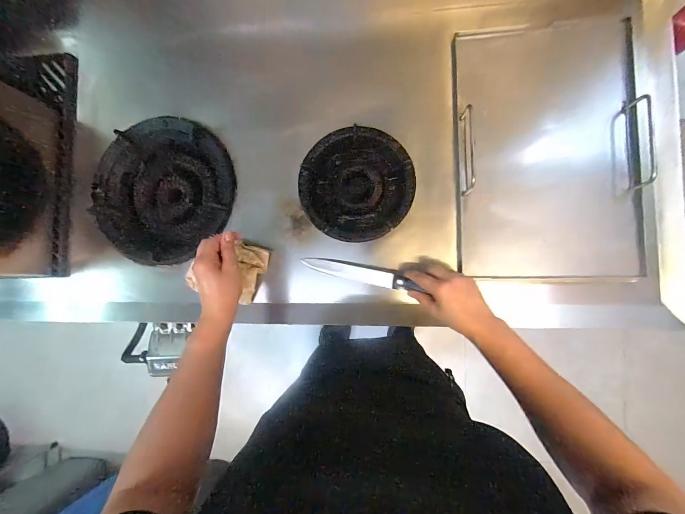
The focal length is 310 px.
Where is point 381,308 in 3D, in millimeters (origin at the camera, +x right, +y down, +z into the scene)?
(96, 125, 759)

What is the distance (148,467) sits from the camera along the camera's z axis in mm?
344

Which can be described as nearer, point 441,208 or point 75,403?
point 441,208

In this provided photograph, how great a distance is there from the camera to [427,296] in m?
0.479

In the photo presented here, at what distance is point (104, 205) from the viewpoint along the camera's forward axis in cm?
62.6

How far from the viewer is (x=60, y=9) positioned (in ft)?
2.097

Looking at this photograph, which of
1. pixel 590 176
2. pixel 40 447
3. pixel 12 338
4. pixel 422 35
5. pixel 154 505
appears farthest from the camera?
pixel 40 447

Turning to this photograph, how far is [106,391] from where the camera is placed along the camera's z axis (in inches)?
67.81

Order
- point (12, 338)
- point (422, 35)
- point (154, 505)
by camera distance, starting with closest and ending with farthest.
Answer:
point (154, 505) < point (422, 35) < point (12, 338)

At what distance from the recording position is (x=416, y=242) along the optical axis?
2.029ft

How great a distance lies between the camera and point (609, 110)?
533mm

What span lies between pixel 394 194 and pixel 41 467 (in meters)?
1.978

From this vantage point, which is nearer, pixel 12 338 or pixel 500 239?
pixel 500 239

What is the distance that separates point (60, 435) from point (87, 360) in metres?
0.377

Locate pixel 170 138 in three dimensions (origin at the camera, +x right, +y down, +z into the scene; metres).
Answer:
(-0.344, -0.237, 0.626)

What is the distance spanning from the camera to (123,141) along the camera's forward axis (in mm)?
615

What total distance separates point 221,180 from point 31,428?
190.3 cm

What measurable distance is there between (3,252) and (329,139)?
0.601 metres

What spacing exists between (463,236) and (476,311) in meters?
0.146

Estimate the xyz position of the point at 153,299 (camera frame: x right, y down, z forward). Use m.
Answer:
(-1.018, 0.230, 1.685)

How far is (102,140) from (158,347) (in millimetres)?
454

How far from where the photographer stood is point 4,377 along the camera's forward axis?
143.8cm

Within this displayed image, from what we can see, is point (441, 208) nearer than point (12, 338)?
Yes
